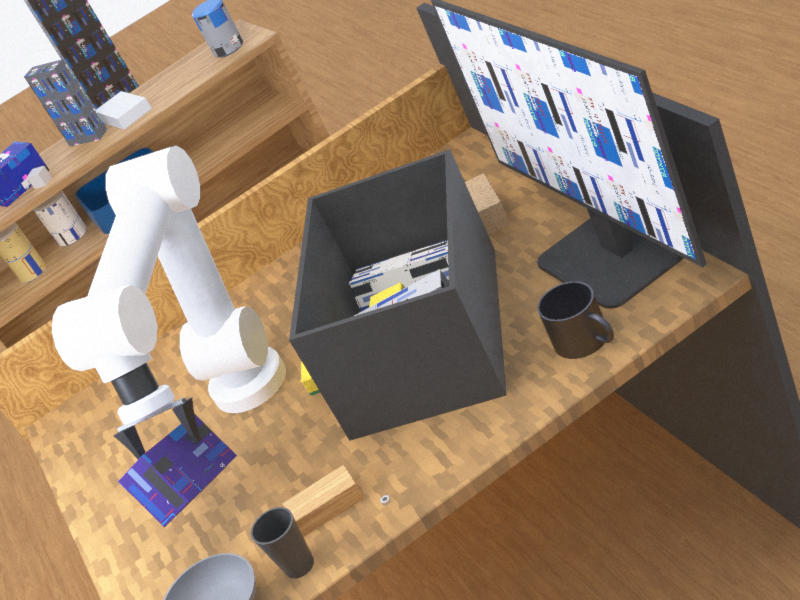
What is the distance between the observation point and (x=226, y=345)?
2013 mm

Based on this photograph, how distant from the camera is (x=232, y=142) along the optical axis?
2788mm

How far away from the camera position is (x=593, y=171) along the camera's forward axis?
1.842m

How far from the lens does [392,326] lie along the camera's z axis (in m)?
1.773

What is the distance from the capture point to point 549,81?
5.843 ft

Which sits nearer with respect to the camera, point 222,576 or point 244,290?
point 222,576

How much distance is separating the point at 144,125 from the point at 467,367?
1123 millimetres

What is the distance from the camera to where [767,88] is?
11.224 ft

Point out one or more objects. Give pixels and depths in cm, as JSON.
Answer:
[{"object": "cup", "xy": [283, 542], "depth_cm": 168.1}, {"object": "monitor", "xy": [580, 149], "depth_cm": 183.4}]

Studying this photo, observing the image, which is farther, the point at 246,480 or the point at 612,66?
the point at 246,480

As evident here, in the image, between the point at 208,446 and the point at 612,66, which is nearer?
the point at 612,66

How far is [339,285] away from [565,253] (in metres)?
0.385

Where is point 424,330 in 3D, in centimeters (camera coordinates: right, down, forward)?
(3.6, 4.4, 177.7)

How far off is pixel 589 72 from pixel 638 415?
3.882 feet

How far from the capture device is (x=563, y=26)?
13.722ft

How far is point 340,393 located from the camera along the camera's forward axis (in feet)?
6.085

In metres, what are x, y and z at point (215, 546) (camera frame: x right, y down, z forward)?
(-0.279, 0.373, 1.852)

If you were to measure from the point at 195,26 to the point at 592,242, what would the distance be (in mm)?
3947
